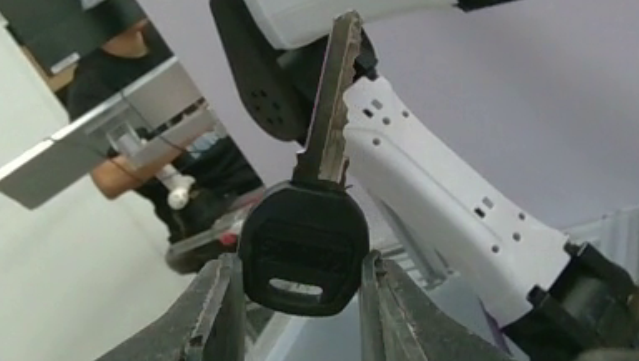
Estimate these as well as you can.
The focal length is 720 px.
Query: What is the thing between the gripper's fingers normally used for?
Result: Opening or starting a lock
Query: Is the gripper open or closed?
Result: The gripper is closed on an object.
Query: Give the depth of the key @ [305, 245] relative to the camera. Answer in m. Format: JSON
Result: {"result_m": 0.15}
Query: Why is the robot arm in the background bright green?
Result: It's white and black, not green.
